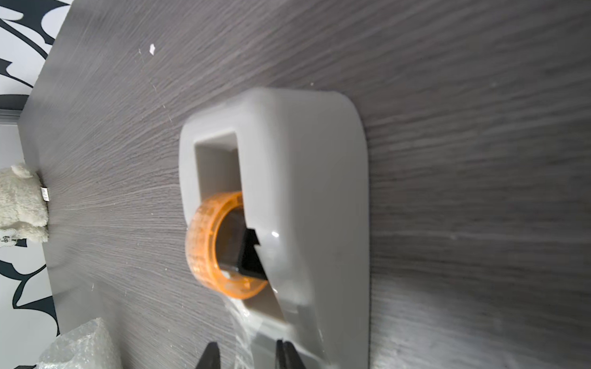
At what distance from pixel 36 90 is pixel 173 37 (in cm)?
51.7

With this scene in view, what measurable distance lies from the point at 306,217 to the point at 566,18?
0.261 feet

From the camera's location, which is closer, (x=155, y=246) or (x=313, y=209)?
(x=313, y=209)

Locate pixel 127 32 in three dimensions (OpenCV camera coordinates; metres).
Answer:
(-0.148, -0.124, 0.221)

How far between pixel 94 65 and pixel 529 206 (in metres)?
0.372

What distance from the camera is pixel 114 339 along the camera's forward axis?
1.109 ft

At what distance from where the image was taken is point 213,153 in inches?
3.87

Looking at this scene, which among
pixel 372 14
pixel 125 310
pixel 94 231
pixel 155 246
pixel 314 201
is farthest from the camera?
pixel 94 231

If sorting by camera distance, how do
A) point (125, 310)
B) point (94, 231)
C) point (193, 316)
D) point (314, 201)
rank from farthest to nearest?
1. point (94, 231)
2. point (125, 310)
3. point (193, 316)
4. point (314, 201)

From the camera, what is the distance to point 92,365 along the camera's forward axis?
0.887ft

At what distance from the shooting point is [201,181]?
97 mm

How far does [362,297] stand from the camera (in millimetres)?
109

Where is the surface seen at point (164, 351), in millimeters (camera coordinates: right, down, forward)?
(-132, 157, 242)

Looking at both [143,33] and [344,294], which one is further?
[143,33]

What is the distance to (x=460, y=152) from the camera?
0.094 metres

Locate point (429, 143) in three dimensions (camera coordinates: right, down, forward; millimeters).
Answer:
(44, -13, 99)

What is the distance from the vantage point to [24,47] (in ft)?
1.286

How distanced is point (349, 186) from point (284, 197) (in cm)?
3.1

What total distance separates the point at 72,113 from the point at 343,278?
0.436 m

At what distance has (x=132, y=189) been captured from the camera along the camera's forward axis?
0.809 feet

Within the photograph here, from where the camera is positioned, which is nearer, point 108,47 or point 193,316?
point 193,316

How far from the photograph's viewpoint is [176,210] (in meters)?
0.200

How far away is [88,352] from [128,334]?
4.4cm
